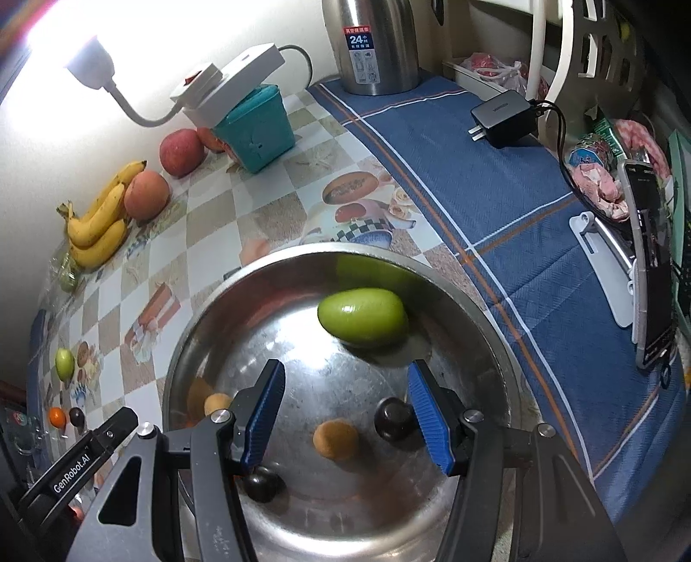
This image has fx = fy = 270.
- Who's closer to the camera, the steel kettle @ (385, 71) or the teal box @ (258, 131)?
= teal box
- Not the length, the width: how wide is the green fruit @ (361, 317)? (in metres) Digits only.
= 0.036
- how long is the thing, the green fruit @ (361, 317)
(in metres) Digits only.
= 0.051
